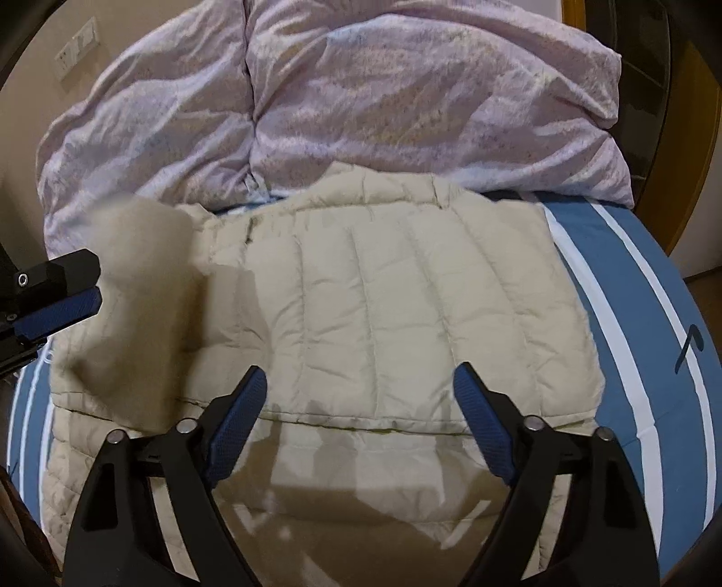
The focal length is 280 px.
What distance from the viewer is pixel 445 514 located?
98 millimetres

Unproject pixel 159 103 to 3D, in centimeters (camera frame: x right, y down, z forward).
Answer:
(-27.8, -26.2, 23.8)

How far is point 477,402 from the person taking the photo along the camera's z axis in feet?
0.286

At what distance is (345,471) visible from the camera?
11.9cm

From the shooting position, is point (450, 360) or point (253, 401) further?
point (450, 360)

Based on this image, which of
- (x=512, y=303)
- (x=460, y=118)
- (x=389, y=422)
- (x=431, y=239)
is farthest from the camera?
(x=460, y=118)

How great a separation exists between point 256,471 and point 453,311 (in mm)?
146

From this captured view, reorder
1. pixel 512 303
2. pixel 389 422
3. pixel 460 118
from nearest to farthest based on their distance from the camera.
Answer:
pixel 389 422
pixel 512 303
pixel 460 118

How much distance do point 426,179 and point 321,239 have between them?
0.445 feet

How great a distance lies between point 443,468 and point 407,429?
0.028 meters

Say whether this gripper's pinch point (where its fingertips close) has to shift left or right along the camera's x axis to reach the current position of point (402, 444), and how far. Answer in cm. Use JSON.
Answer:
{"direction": "right", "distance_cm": 2.0}

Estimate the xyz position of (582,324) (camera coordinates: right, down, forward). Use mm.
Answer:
(136, 19, 129)

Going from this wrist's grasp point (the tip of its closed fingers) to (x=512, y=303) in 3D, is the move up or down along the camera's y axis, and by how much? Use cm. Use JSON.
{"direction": "up", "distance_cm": 3.0}

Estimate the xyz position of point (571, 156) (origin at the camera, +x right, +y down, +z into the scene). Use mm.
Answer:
(263, -171, 241)

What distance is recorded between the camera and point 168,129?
26.1cm

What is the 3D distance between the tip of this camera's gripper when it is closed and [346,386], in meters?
0.022

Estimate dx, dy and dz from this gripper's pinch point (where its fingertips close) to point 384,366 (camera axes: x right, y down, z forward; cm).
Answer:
(1.2, 0.3, 1.8)

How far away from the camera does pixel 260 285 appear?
212 mm

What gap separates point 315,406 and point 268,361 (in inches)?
1.85

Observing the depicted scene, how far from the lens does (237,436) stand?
0.079 metres

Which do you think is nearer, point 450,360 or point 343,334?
point 450,360

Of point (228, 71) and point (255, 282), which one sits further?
point (228, 71)

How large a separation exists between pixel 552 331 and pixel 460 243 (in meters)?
0.093

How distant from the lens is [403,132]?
0.269 meters

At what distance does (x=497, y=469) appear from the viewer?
6.6 cm

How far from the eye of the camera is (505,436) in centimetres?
6.6

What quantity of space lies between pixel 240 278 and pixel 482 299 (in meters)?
0.186
